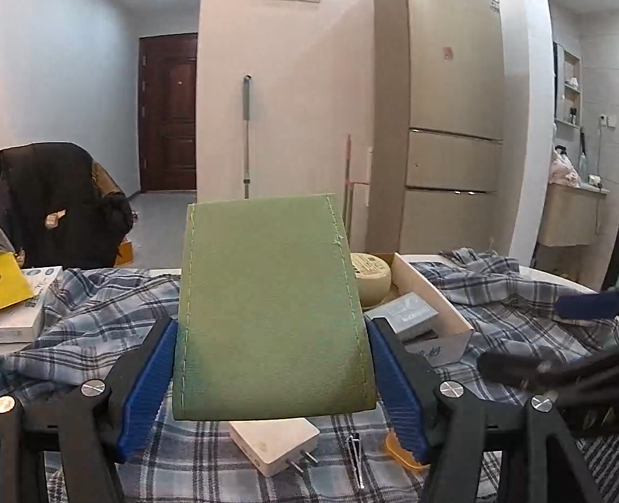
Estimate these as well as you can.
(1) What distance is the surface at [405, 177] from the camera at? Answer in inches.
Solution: about 53.5 in
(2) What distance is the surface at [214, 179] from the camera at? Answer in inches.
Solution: about 65.7 in
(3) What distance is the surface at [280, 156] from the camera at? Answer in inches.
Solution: about 66.2 in
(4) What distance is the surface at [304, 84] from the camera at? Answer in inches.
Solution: about 61.8 in
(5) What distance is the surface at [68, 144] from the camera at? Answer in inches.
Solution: about 43.5 in
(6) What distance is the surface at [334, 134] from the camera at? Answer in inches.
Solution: about 66.3 in
